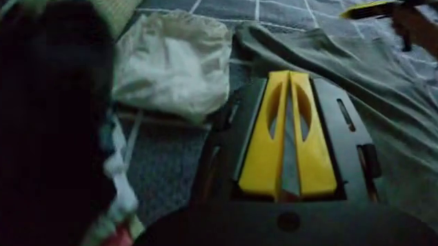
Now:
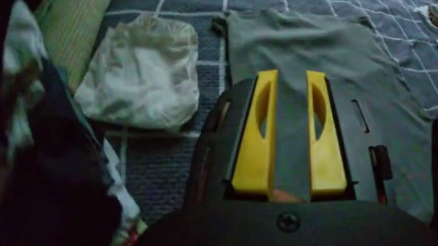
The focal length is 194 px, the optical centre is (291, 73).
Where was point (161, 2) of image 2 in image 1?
[194, 7]
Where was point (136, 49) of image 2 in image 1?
[167, 39]
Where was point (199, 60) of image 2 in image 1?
[231, 58]
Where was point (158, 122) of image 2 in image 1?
[182, 106]
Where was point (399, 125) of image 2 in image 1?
[433, 138]
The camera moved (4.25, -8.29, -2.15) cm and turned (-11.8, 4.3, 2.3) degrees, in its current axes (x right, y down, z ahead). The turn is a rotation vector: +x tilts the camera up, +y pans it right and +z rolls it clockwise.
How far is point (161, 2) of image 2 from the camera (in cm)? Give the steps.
Match in image 1: (194, 7)
Lens distortion: too large to triangulate
Depth ≈ 48.6 cm
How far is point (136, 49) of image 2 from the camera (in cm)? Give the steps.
Match in image 1: (167, 39)
Lens distortion: too large to triangulate
Depth ≈ 35.1 cm
